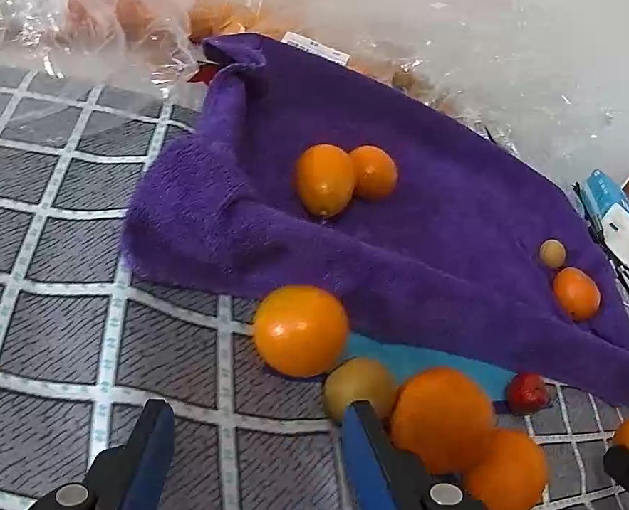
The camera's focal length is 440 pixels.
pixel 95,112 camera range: 0.205m.
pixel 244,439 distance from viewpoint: 0.135m.
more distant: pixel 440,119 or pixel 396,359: Pixel 440,119.
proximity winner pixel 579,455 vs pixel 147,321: Pixel 147,321.
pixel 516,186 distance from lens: 0.377m.
